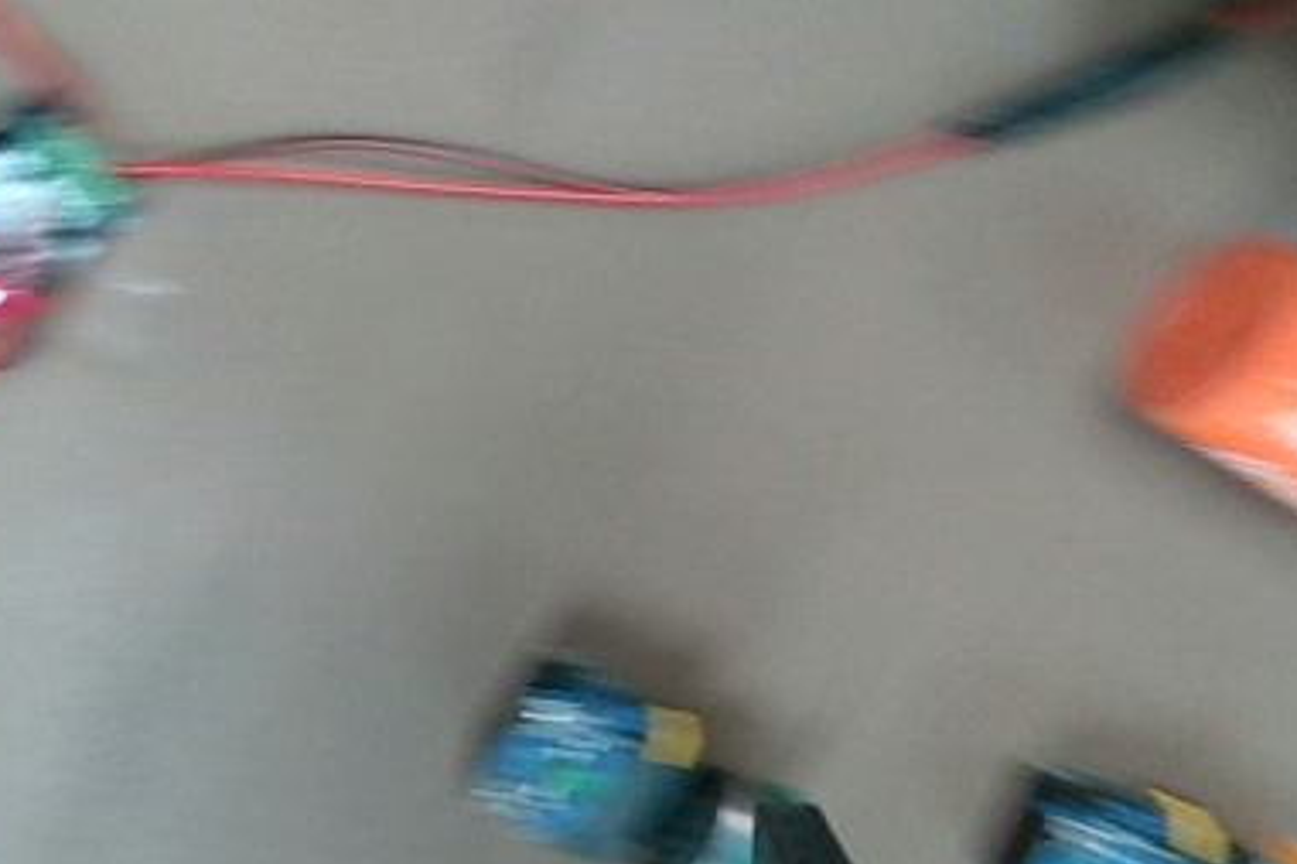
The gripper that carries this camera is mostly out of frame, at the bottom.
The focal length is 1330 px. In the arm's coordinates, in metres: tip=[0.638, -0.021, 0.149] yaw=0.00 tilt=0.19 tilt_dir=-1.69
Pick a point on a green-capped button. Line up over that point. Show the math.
Green-capped button: pixel (616, 776)
Spot straight below the gripper: (425, 417)
Gap right in the picture ≈ 0.044 m
Gap up in the picture ≈ -0.080 m
Picture right, in the arm's axes = (cos(yaw), sin(yaw)) = (cos(0.00), sin(0.00)) = (1.000, 0.000)
Picture up, in the arm's axes = (-sin(yaw), cos(yaw)) = (0.000, 1.000)
Move = gap right × picture right + gap up × picture up = 0.044 × (1.000, 0.000) + (-0.080) × (0.000, 1.000) = (0.044, -0.080) m
Target = tip + move = (0.638, -0.021) + (0.044, -0.080) = (0.682, -0.101) m
Length of the move = √(0.044² + (-0.080)²) = 0.091 m
Already lined up (within 0.02 m)? 0.091 ≥ 0.02, so no
